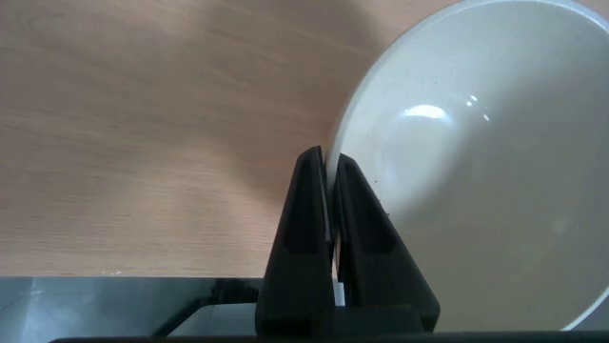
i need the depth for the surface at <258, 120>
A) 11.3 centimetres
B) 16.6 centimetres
B

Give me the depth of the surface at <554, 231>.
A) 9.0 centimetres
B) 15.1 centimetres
B

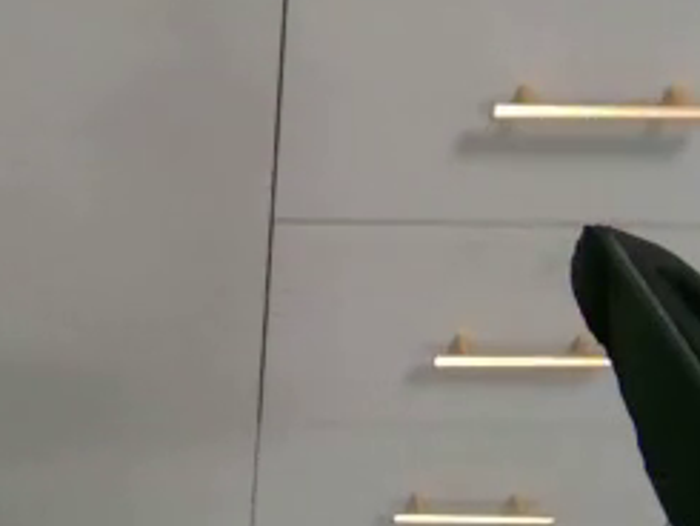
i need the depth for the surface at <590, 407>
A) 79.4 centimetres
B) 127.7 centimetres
A

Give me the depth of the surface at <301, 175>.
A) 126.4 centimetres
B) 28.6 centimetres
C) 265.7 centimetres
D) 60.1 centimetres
D

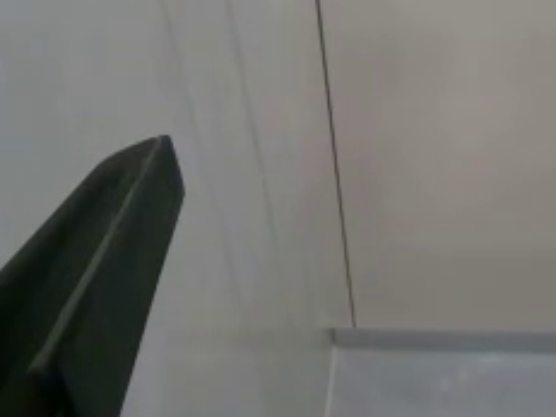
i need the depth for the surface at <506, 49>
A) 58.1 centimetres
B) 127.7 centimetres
A

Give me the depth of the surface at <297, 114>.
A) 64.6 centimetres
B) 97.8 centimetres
A

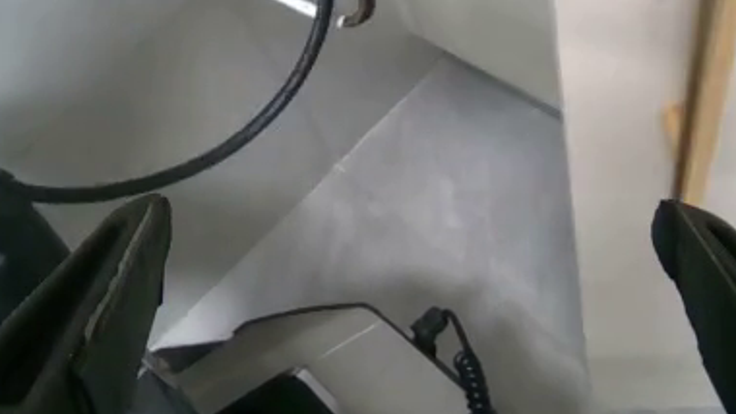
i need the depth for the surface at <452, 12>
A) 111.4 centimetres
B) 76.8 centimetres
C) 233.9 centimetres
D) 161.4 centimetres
B

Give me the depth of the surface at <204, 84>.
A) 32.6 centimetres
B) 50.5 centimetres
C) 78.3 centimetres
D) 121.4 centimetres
C

